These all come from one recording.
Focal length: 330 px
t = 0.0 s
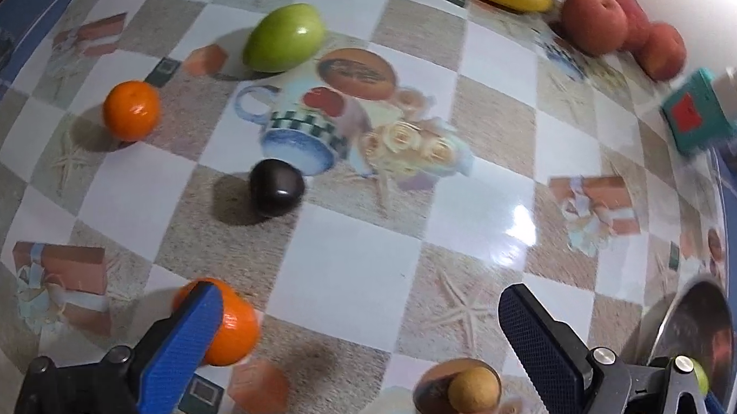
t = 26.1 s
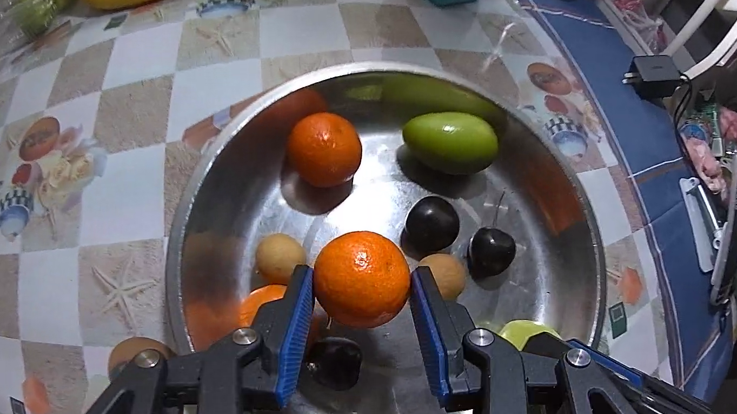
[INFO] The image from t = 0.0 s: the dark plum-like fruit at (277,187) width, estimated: 3 centimetres
